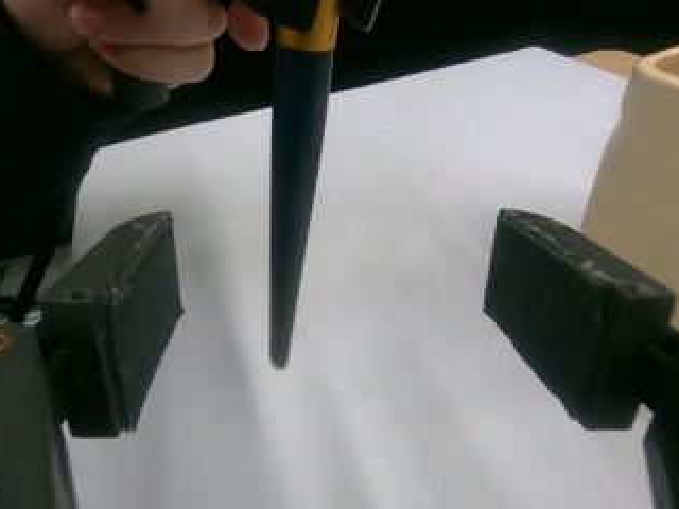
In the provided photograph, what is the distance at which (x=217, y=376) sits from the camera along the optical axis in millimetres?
224

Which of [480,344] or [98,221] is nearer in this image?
[480,344]

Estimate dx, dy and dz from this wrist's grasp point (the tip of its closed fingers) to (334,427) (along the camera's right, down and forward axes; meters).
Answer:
(-0.002, 0.068, 0.087)

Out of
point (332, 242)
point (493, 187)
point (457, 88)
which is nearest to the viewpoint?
point (332, 242)

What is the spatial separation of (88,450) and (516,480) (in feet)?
0.59

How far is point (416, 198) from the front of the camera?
327 millimetres

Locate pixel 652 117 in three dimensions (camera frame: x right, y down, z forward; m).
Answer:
(0.120, -0.053, 0.187)

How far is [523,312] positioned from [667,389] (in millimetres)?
28

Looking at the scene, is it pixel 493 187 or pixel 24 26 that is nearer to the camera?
pixel 24 26

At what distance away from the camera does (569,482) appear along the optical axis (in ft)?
0.59

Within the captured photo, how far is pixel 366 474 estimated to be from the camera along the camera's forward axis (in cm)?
18.4

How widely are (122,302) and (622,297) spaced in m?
0.08

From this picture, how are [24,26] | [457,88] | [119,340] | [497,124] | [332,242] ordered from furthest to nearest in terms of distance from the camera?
[457,88]
[497,124]
[332,242]
[24,26]
[119,340]

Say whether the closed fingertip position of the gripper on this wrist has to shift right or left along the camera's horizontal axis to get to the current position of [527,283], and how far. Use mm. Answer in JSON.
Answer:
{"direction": "right", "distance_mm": 39}

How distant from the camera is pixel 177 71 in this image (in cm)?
17.8

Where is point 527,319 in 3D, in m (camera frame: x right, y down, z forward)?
(0.038, 0.013, 0.097)

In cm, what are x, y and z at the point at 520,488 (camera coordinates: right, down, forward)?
(6.7, 8.8, 17.8)

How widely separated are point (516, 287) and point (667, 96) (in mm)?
132

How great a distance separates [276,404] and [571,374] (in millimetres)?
151

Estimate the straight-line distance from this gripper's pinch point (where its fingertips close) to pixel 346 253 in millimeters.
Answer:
175

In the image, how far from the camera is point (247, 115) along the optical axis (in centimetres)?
45.0

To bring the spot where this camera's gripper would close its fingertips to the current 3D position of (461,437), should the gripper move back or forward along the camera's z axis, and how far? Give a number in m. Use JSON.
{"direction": "forward", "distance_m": 0.081}

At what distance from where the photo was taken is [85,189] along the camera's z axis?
37.2 cm

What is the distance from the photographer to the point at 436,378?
21.6cm

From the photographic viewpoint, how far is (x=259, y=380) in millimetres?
220

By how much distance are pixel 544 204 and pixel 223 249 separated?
0.21 metres

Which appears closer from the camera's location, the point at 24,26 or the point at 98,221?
the point at 24,26
